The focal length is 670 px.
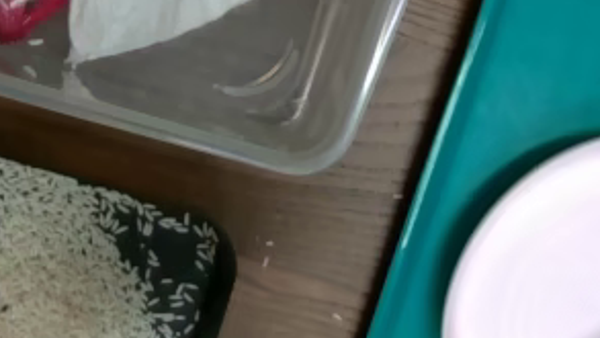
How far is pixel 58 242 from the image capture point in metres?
0.317

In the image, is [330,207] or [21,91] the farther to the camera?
[330,207]

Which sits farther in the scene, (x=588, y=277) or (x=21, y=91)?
(x=588, y=277)

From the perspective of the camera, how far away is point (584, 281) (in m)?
0.335

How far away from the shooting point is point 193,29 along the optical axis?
0.311 metres

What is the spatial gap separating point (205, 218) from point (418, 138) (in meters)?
0.110

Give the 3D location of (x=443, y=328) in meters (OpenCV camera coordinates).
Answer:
(0.071, 0.079, 0.324)

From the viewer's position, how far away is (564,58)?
326mm

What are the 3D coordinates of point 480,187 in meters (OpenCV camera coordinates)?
(0.088, 0.010, 0.330)

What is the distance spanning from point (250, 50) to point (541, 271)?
17.9cm

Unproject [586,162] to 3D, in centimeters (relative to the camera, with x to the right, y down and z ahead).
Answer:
(14.0, -0.2, 33.1)

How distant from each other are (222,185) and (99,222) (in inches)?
2.43

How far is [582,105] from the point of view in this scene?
32.9 centimetres

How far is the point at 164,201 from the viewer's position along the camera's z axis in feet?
1.058

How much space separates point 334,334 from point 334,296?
0.82 inches

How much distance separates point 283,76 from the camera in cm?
31.8

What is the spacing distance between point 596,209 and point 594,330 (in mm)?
63

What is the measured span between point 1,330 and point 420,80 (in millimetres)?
238

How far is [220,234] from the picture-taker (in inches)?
12.61

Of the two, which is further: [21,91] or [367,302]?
[367,302]

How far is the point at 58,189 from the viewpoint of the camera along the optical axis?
314 millimetres
